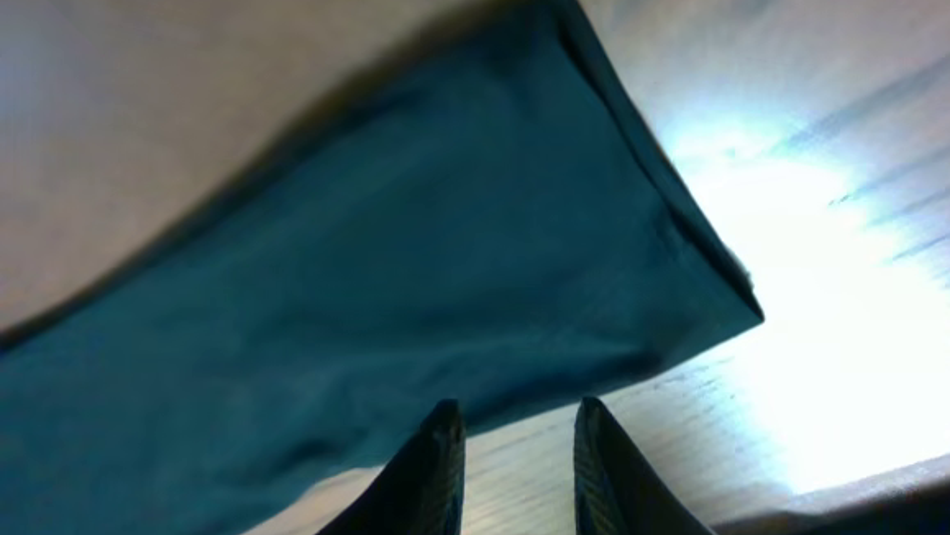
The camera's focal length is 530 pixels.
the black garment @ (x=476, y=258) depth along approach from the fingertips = 88 mm
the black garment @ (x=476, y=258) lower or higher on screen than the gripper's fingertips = higher
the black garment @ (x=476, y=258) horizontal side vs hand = left
